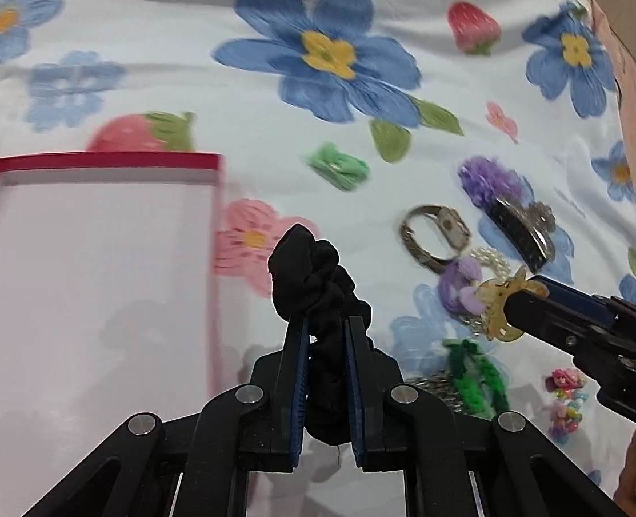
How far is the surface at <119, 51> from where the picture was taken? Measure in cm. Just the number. 28.5
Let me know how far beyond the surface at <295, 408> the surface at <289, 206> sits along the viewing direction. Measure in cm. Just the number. 19.2
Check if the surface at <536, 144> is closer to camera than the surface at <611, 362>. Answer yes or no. no
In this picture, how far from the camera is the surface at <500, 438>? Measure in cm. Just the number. 6.3
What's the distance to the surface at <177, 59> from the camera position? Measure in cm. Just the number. 31.0
